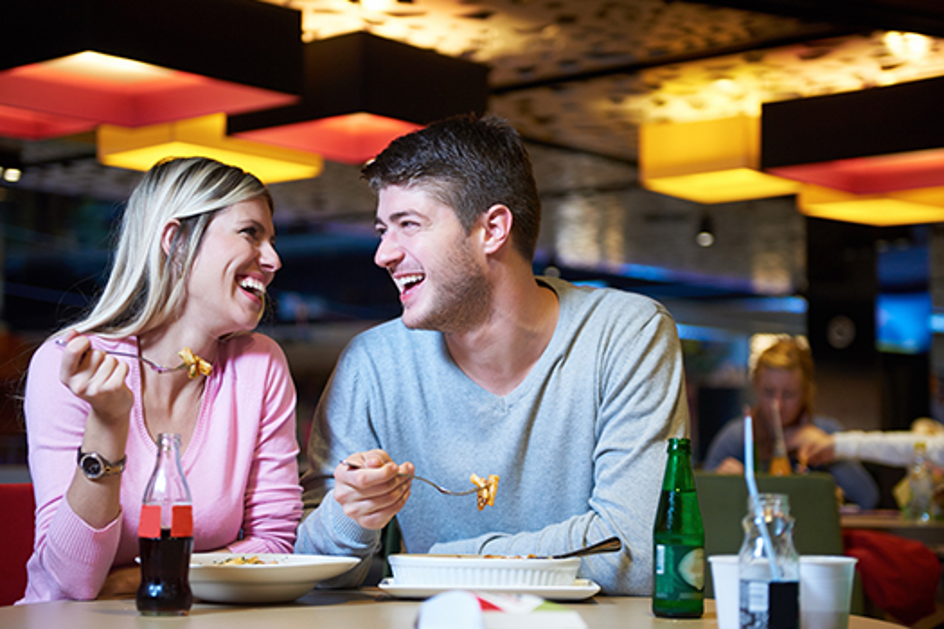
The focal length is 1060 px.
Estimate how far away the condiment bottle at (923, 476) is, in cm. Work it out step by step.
Endpoints: (922, 441), (921, 521)
True size ≈ 34.9 cm
Apparent size = √((922 − 921)² + (521 − 441)²) = 80 px
Depth = focal length × true size ÷ apparent size = 1060 × 34.9 ÷ 80 = 462.4 cm
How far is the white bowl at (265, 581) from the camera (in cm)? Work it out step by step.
Endpoints: (191, 559), (359, 563)
True size ≈ 21.9 cm
Apparent size = √((359 − 191)² + (563 − 559)²) = 168 px
Depth = focal length × true size ÷ apparent size = 1060 × 21.9 ÷ 168 = 138.2 cm
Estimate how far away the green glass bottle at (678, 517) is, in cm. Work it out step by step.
Endpoints: (681, 438), (677, 618)
True size ≈ 22.7 cm
Apparent size = √((681 − 677)² + (618 − 438)²) = 180 px
Depth = focal length × true size ÷ apparent size = 1060 × 22.7 ÷ 180 = 133.7 cm
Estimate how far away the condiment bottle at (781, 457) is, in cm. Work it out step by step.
Endpoints: (779, 438), (780, 476)
True size ≈ 15.2 cm
Apparent size = √((780 − 779)² + (476 − 438)²) = 38 px
Depth = focal length × true size ÷ apparent size = 1060 × 15.2 ÷ 38 = 424.0 cm
